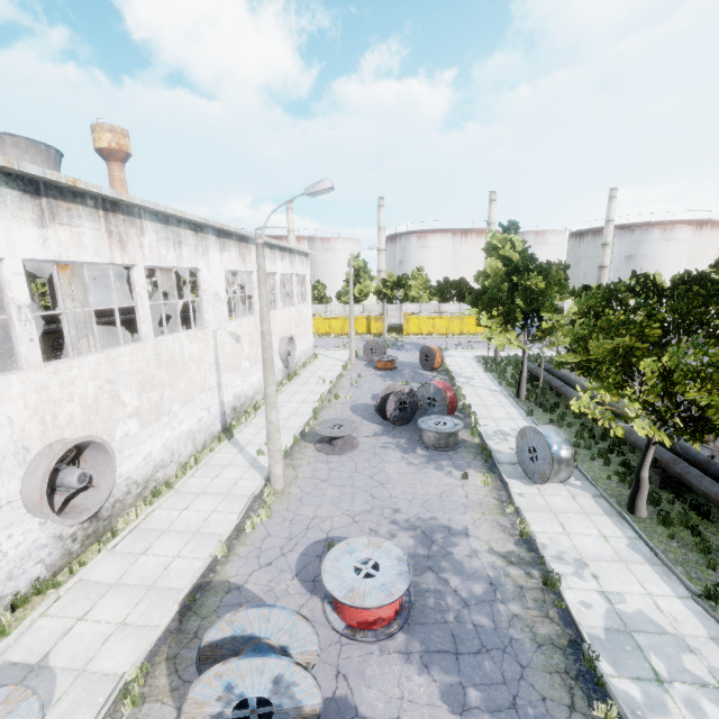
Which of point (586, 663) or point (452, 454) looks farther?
point (452, 454)

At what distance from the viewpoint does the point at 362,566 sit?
330 inches

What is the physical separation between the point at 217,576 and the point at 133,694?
2.74 m

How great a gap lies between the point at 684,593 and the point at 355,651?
25.9ft

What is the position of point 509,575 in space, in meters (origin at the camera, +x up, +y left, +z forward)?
(-5.48, -3.80, 9.12)

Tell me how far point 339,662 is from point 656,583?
7866mm

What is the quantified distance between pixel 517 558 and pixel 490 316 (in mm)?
12822

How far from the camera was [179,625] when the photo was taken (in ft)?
26.1

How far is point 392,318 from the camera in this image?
55375 millimetres

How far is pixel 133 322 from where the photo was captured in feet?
120

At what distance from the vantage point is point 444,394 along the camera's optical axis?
18.2 metres

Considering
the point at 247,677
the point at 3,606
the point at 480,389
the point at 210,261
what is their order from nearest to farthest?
1. the point at 247,677
2. the point at 3,606
3. the point at 210,261
4. the point at 480,389

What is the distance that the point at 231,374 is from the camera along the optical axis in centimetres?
1884

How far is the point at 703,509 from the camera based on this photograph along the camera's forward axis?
36.2 feet

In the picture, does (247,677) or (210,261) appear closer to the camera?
(247,677)

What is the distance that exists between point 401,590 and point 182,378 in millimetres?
11455

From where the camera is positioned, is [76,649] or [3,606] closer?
[76,649]

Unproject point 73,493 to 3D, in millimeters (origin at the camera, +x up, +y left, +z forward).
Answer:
(-3790, 8071, 10148)

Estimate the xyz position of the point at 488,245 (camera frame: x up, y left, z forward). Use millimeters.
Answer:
(9303, -10494, 29328)

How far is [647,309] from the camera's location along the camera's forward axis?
10750 mm

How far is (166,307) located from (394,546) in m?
35.8

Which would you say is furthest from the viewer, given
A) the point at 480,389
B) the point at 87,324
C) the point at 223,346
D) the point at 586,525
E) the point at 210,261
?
the point at 480,389

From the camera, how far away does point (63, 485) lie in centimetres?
922
